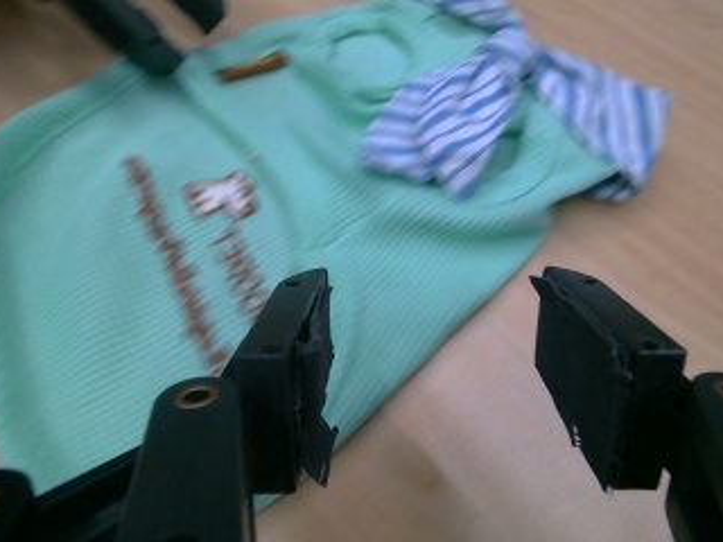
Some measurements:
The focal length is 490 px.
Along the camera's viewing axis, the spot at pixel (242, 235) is 6.8 in out.
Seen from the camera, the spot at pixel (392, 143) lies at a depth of 7.4 in.
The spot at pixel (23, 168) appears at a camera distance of 7.3 in.
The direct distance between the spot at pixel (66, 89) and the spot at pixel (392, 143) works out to 5.3 in.
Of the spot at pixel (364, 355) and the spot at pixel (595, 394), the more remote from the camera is the spot at pixel (364, 355).
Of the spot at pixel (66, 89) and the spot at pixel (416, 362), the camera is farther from the spot at pixel (66, 89).
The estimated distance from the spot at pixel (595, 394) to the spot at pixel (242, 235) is 5.1 in.
